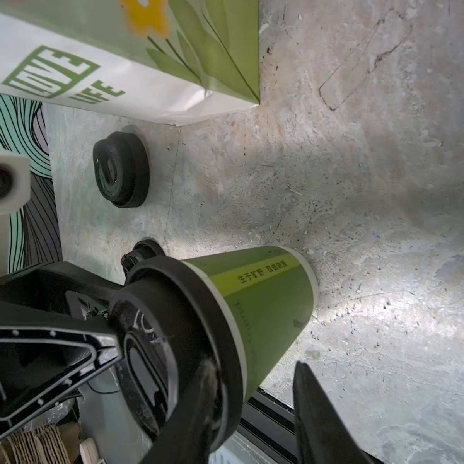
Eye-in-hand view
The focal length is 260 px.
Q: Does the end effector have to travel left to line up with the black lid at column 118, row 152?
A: Yes
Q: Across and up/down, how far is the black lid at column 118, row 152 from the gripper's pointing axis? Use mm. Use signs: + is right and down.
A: -152, -25
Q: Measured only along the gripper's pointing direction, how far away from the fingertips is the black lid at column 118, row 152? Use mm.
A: 249
